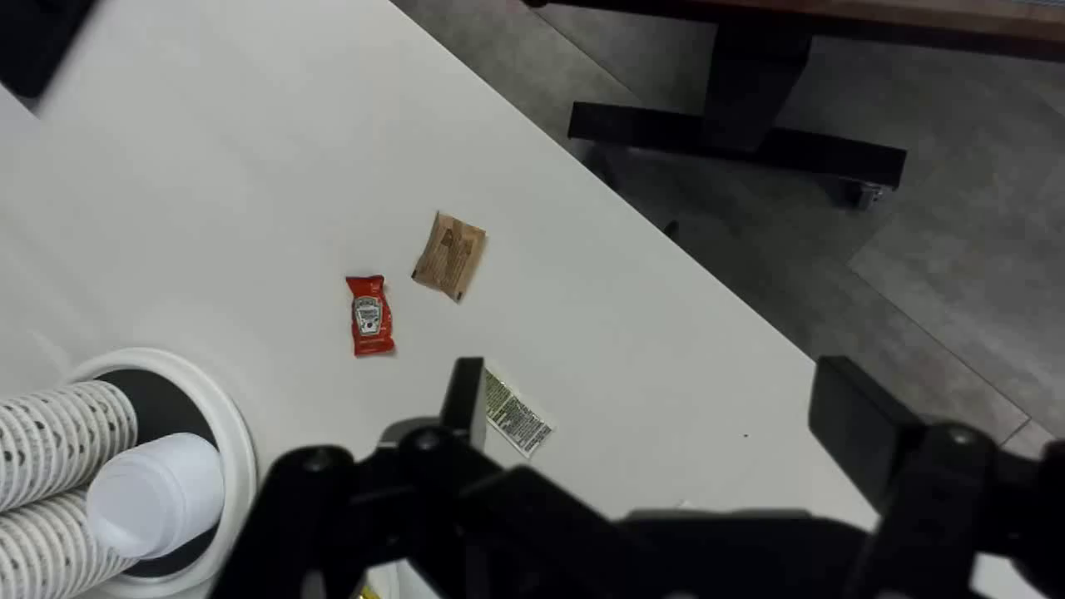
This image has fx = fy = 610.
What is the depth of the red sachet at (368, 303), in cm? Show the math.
True size: about 6.7 cm
Endpoints: (366, 277), (374, 353)
Size in pixels = sqrt((374 - 366)^2 + (353 - 277)^2) = 76 px
Depth = focal length * true size / size in pixels = 610 * 6.7 / 76 = 53.8 cm
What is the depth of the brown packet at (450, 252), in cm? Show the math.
True size: about 6.0 cm
Endpoints: (436, 288), (463, 223)
Size in pixels = sqrt((463 - 436)^2 + (288 - 223)^2) = 70 px
Depth = focal length * true size / size in pixels = 610 * 6.0 / 70 = 52.3 cm
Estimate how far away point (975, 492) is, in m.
0.092
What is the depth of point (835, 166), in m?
1.088
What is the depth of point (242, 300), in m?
0.565
